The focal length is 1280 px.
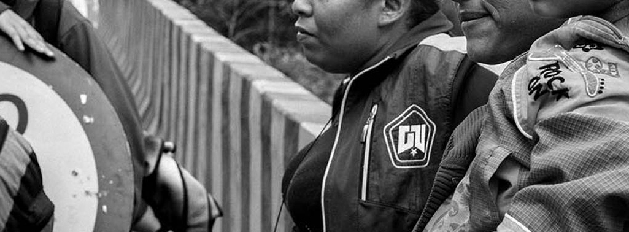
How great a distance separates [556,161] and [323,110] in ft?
8.75

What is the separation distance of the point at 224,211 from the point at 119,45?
9.00 meters

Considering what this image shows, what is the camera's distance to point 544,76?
173cm

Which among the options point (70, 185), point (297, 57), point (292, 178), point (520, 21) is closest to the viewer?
point (520, 21)

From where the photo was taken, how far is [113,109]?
12.0ft

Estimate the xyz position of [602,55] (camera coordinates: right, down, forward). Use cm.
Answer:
(38, -8, 174)

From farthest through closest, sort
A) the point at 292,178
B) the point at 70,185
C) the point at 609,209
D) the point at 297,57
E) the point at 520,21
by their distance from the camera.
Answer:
1. the point at 297,57
2. the point at 70,185
3. the point at 292,178
4. the point at 520,21
5. the point at 609,209

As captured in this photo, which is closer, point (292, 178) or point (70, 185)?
point (292, 178)

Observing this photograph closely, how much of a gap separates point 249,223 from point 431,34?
223cm

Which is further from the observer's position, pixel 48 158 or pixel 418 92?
pixel 48 158

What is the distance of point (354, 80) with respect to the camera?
2.52 metres

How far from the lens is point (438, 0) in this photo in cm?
277

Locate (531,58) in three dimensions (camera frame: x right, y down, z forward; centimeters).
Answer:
(30, -8, 180)

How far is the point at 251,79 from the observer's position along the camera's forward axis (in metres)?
5.15

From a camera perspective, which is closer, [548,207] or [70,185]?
[548,207]

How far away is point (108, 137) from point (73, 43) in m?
0.80

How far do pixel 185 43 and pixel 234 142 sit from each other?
2.50m

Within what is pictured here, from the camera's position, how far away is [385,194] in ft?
7.68

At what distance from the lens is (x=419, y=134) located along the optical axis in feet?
7.77

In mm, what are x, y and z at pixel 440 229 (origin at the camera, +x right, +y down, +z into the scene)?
(183, 165, 1899)

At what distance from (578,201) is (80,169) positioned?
2140 mm

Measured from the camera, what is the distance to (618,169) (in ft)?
5.27

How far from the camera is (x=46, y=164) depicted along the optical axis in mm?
3523
